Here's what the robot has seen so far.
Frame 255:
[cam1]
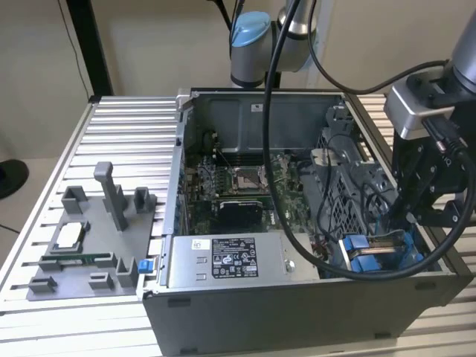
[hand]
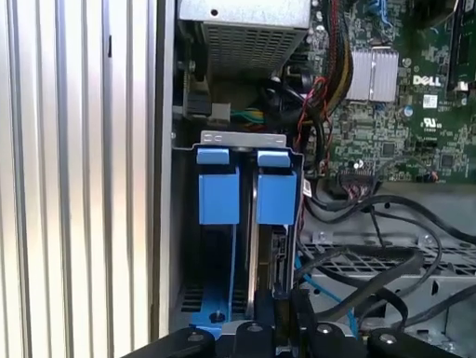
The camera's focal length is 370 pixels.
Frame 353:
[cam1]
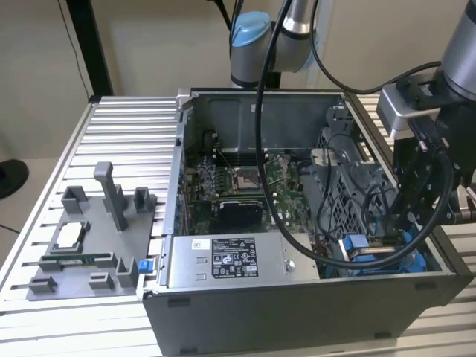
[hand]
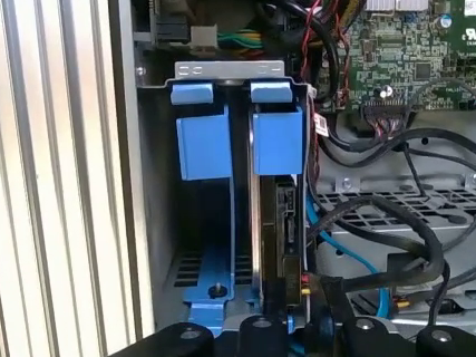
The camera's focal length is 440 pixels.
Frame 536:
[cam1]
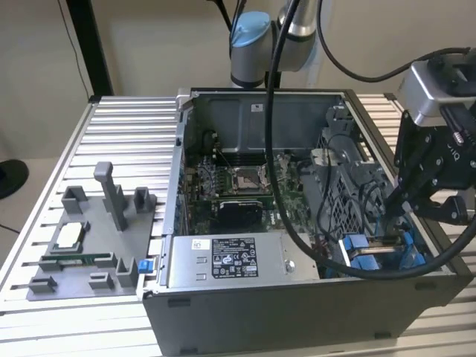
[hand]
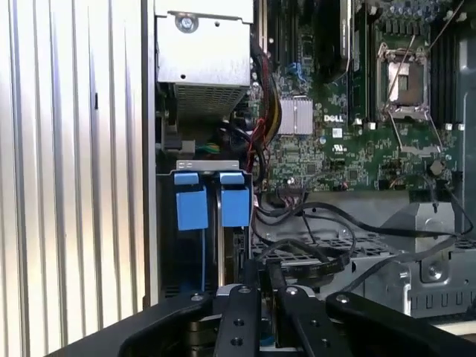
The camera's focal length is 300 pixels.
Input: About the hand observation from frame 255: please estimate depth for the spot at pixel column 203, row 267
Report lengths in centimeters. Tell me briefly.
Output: I'd estimate 32.9 cm.
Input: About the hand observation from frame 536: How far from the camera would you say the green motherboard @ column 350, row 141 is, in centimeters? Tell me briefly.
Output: 37.5 cm or so.
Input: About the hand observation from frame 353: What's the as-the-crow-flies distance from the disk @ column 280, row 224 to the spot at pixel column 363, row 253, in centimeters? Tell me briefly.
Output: Roughly 8.4 cm in a straight line.
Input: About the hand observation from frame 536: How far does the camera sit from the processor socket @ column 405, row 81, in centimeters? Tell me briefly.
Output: 38.6 cm, roughly.
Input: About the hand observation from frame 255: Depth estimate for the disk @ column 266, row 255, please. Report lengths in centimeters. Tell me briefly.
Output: 19.9 cm from the camera.
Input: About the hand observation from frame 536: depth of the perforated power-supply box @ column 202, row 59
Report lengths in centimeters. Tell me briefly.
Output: Roughly 19.4 cm from the viewpoint.
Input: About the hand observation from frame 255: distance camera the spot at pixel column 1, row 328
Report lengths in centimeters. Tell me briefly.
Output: Approximately 34.5 cm.
